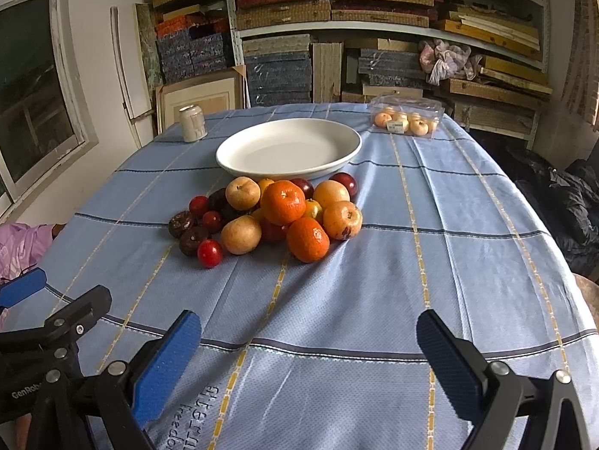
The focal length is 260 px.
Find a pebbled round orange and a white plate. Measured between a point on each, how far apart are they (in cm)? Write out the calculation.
Pebbled round orange: pixel (308, 240), depth ≈ 25.8 cm
White plate: pixel (296, 147), depth ≈ 49.4 cm
Gap in the image plane ≈ 18.2 cm
Depth gap = 49.4 − 25.8 = 23.6 cm
Straight-line distance = √(gap in the image plane² + depth gap²) = √(18.2² + 23.6²) = 29.8 cm
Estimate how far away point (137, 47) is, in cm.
107.5
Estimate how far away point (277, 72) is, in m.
1.32
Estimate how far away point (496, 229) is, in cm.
29.6
